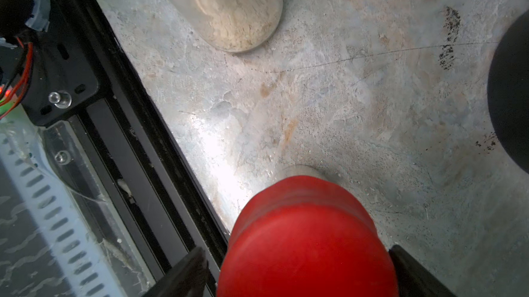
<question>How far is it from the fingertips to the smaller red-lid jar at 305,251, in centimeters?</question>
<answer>Distance from the claw tips to the smaller red-lid jar at 305,251 is estimated at 3.4 centimeters.</answer>
